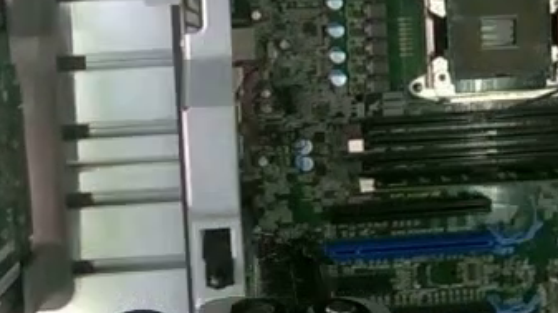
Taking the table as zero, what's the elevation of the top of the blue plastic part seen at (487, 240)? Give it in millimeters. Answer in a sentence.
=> It reaches 27mm.
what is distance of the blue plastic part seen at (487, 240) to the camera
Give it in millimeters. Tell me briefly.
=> 363mm.
